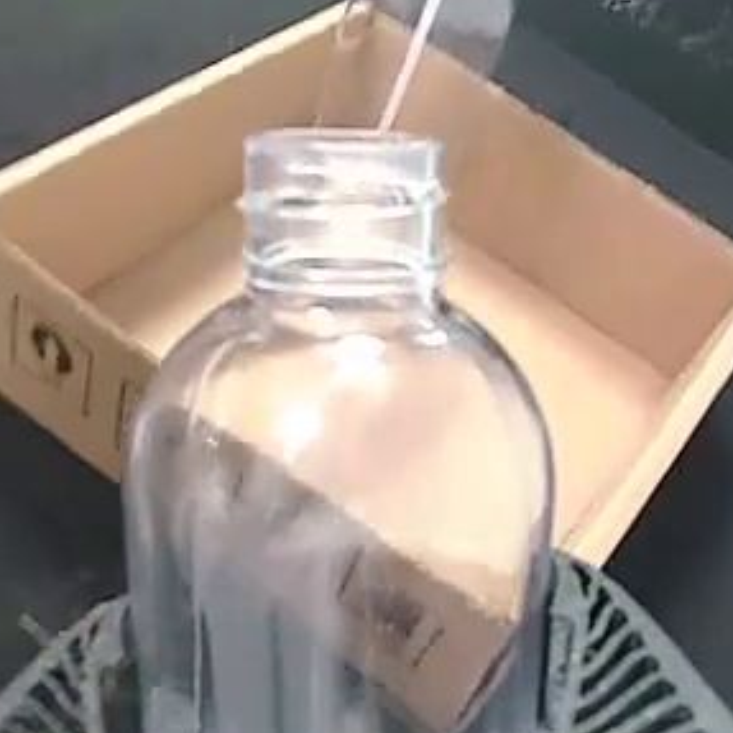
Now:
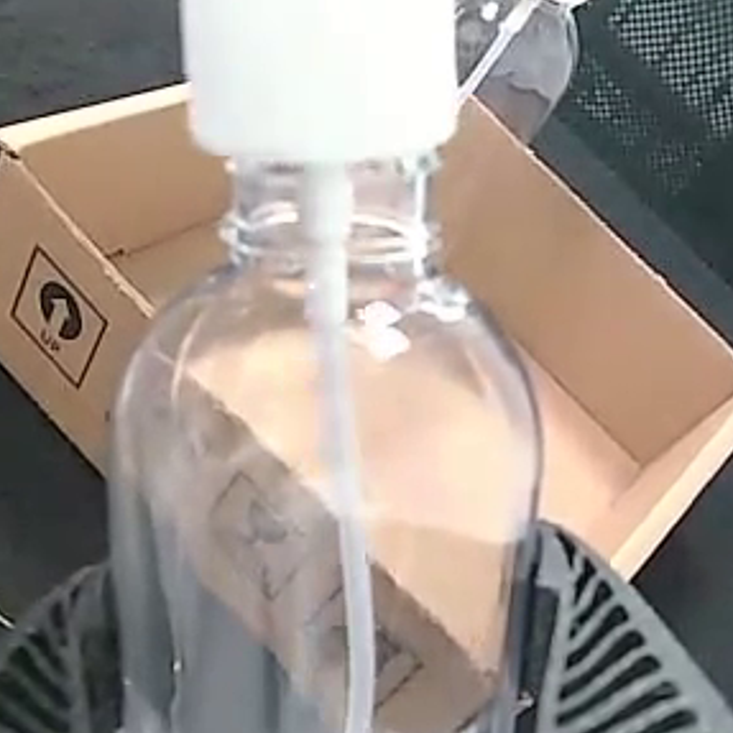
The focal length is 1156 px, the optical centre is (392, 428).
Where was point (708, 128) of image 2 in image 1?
[721, 4]
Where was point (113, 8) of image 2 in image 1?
[80, 29]
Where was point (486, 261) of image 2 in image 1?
[479, 205]
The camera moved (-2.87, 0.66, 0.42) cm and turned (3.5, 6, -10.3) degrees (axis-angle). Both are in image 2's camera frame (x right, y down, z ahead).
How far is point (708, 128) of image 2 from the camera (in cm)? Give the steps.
Same point in image 1: (721, 4)
Lens distortion: small
Corrected for the turn = (721, 4) rotated by (-3.5, -6, 10.3) degrees = (650, 144)
Shift in x = 650 − 708 = -58 px
Pixels from centre = 650 − 392 = 258 px
Depth = (focal length × move right − pixels from centre × move ahead) / shift = (1156 × (-2.87) − 258 × 0.42) / (-58) = (-3317.72 − 108.36) / (-58) = -3426.08 / (-58) = 59.1 cm
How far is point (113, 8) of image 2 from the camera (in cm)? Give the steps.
Same point in image 1: (80, 29)
Lens distortion: small
Corrected for the turn = (80, 29) rotated by (-3.5, -6, 10.3) degrees = (27, 35)
Shift in x = 27 − 113 = -86 px
Pixels from centre = 27 − 392 = -365 px
Depth = (focal length × move right − pixels from centre × move ahead) / shift = (1156 × (-2.87) − (-365) × 0.42) / (-86) = (-3317.72 − (-153.3)) / (-86) = -3164.42 / (-86) = 36.8 cm
